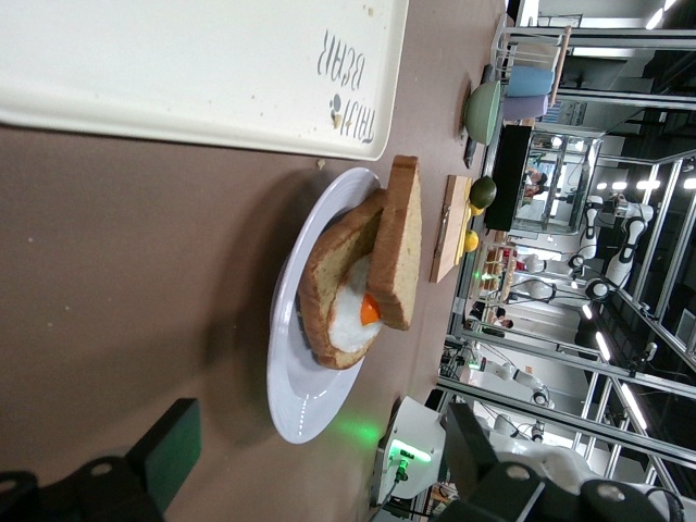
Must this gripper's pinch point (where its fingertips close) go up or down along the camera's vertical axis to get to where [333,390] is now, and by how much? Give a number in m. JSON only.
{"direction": "down", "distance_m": 0.050}

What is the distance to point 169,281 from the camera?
0.20m

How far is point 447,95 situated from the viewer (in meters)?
0.70

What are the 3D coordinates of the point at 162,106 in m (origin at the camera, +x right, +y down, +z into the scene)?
(-0.079, -0.067, 0.176)

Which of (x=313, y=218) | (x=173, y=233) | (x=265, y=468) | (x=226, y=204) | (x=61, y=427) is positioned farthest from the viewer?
(x=265, y=468)

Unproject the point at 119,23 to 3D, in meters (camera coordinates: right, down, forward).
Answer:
(-0.084, -0.087, 0.151)

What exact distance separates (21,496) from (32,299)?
75 millimetres

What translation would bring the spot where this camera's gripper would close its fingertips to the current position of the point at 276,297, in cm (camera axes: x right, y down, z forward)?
(-3.4, -4.3, 8.7)

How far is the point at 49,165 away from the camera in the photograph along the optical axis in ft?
0.46

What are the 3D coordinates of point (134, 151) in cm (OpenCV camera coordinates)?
(-8.9, -4.7, 17.1)

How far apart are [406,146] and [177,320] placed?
40.5 centimetres

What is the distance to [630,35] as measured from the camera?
1.13 m

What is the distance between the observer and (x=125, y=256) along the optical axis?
6.99 inches

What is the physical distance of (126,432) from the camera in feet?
0.65

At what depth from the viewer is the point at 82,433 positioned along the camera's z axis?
0.17 meters

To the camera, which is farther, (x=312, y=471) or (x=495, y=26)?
(x=495, y=26)

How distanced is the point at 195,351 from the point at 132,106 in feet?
0.43

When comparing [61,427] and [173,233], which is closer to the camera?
[61,427]

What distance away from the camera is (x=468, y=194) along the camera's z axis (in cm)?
108.7

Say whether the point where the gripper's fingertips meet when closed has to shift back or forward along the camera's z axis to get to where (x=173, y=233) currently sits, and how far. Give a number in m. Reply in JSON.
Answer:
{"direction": "forward", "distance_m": 0.036}

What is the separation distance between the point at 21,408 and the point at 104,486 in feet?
0.26

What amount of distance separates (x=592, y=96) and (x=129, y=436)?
2.00 m

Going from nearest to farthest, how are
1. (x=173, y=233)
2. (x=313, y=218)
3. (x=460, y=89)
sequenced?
1. (x=173, y=233)
2. (x=313, y=218)
3. (x=460, y=89)

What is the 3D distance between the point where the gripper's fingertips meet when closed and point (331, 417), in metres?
0.22

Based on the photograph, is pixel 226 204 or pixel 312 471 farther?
pixel 312 471

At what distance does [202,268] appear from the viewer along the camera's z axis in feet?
0.74

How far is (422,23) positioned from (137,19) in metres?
0.42
